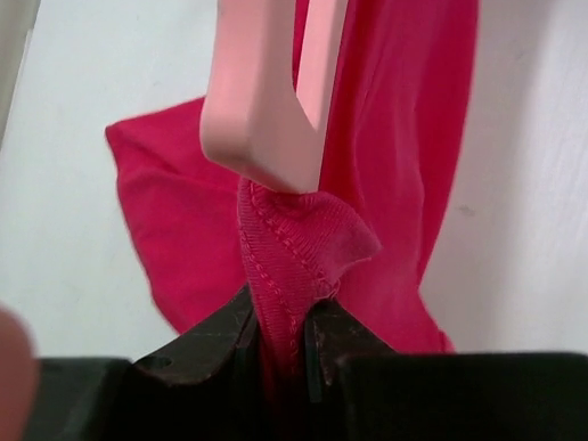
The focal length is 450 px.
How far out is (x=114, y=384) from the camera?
0.03 m

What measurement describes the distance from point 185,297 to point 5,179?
302 mm

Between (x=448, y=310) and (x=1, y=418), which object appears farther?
(x=448, y=310)

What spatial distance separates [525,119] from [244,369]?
28.6cm

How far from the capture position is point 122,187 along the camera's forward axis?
427 millimetres

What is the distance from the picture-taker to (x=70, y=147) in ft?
1.56

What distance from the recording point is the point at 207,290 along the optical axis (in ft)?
1.20

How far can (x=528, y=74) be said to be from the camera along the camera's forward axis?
0.29 m

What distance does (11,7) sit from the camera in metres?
0.53

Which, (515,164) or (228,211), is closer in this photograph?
(515,164)

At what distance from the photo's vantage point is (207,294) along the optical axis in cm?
36.4

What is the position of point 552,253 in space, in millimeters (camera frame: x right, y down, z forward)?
(163, 21, 275)

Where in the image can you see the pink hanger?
(272,62)

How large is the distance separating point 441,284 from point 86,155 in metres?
0.37

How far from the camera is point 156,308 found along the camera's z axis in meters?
0.40

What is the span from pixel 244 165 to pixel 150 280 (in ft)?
1.16

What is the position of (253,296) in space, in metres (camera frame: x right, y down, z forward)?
(-0.008, 0.016, 0.094)
